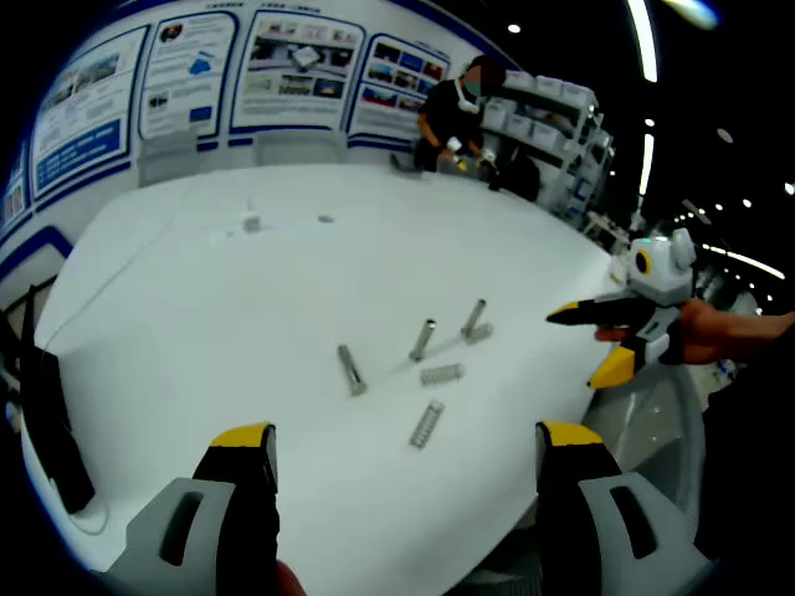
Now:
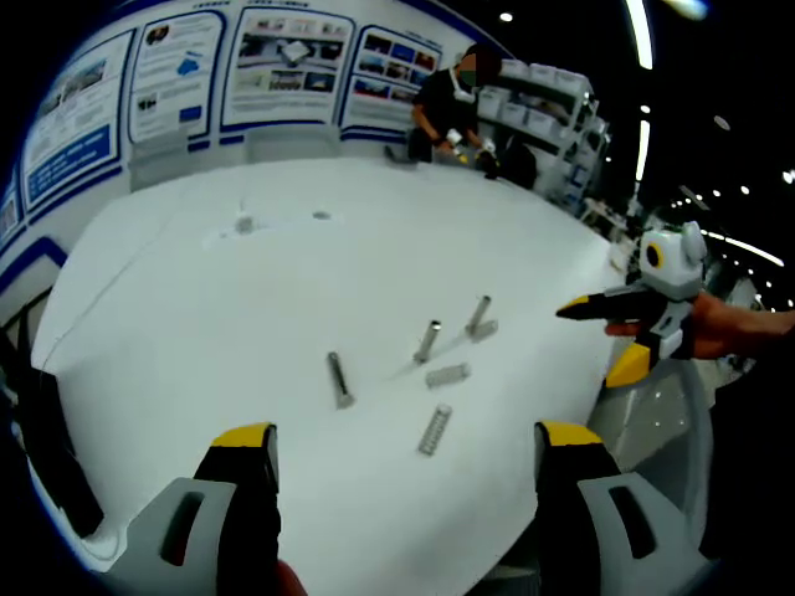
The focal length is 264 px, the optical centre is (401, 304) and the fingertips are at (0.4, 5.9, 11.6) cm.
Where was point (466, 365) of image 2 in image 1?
[460, 366]
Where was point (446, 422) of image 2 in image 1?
[438, 418]
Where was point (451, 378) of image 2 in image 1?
[445, 377]
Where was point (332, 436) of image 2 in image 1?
[332, 427]
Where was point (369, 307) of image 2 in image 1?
[369, 307]
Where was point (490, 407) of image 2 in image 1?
[483, 406]
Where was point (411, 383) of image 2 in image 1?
[407, 379]
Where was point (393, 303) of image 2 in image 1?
[392, 304]
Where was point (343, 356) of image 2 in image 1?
[351, 349]
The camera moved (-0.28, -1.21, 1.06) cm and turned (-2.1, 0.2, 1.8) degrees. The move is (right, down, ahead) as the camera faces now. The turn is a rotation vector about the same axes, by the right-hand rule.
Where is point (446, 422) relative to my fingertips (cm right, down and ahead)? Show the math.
Match in image 1: (438, 418)
Lens distortion: too large to triangulate
Estimated depth ≈ 24.3 cm
Right of the camera ≈ 4.5 cm
Down from the camera ≈ 11.9 cm
Offset = (right, down, depth) - fingertips = (4.5, 11.9, 24.3) - (0.4, 5.9, 11.6) = (4.1, 6.0, 12.7) cm
Between the fingers? no
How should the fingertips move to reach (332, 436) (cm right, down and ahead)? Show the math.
Match in image 1: (332, 427)
Lens distortion: too large to triangulate
Estimated depth ≈ 20.8 cm
Right of the camera ≈ -6.2 cm
Down from the camera ≈ 11.8 cm
Offset = (right, down, depth) - fingertips = (-6.2, 11.8, 20.8) - (0.4, 5.9, 11.6) = (-6.6, 5.9, 9.2) cm
Between the fingers? no
